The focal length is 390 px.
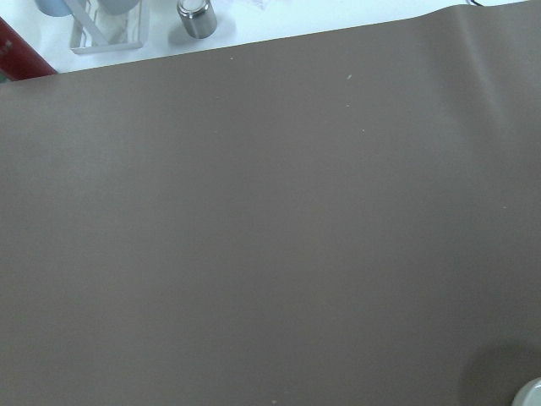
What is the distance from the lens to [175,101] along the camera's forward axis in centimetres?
52.8

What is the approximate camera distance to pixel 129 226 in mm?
484

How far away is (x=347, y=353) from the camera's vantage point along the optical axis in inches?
16.41

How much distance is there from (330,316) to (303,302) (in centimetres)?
3.3

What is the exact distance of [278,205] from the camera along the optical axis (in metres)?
0.47

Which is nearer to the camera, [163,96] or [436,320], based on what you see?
[436,320]

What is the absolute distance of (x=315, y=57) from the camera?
527mm

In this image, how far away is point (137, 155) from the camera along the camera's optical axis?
510mm

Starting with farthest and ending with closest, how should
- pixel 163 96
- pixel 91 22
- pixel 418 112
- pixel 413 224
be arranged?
1. pixel 91 22
2. pixel 163 96
3. pixel 418 112
4. pixel 413 224

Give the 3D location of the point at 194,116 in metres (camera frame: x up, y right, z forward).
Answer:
(0.117, -0.100, 0.518)

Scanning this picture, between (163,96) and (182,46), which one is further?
(182,46)

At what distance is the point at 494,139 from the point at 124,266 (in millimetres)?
467

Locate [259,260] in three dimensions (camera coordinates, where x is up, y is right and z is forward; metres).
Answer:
(-0.064, -0.013, 0.455)

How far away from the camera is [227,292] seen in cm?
44.8

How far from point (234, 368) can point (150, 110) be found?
343 mm

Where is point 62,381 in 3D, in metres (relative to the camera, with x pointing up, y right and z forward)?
(-0.197, -0.233, 0.439)

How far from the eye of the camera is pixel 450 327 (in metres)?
0.41

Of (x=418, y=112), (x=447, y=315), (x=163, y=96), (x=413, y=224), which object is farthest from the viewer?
(x=163, y=96)

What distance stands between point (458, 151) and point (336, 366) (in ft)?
0.94

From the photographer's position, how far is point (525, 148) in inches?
18.17

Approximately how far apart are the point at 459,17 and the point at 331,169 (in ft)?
0.91

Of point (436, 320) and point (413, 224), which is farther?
point (413, 224)

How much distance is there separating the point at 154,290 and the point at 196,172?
0.15m
